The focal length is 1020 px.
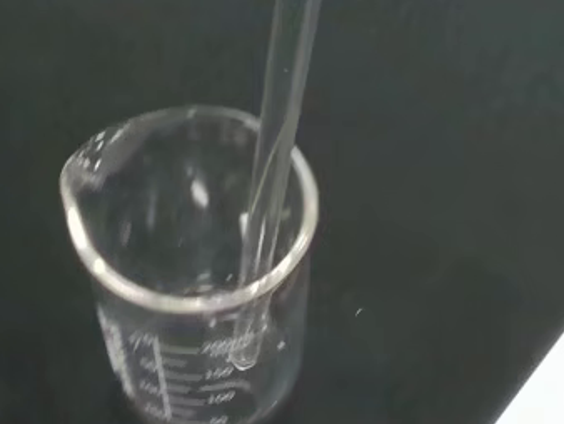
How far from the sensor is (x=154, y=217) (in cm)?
31.5

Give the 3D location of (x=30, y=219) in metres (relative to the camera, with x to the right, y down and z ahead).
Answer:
(-0.096, 0.003, 0.389)

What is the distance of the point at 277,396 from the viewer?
0.329m

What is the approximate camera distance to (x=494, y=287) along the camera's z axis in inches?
14.81

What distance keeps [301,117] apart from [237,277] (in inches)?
3.95

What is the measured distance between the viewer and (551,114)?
428mm

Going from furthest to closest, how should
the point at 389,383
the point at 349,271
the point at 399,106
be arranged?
1. the point at 399,106
2. the point at 349,271
3. the point at 389,383

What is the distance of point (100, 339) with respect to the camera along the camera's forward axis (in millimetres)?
359

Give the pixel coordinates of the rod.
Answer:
[291, 70]

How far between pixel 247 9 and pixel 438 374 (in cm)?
19.6

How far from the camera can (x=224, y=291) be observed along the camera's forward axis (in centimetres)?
35.6

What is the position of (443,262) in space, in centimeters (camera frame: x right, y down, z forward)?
(6.0, 1.9, 38.2)

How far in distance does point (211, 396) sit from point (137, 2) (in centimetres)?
22.3

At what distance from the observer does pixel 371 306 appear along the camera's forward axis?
37.0 centimetres

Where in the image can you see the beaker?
[196,296]

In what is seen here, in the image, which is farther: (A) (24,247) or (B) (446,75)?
(B) (446,75)

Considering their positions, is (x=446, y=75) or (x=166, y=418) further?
(x=446, y=75)

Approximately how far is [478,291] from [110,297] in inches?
6.21

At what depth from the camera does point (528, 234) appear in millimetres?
391
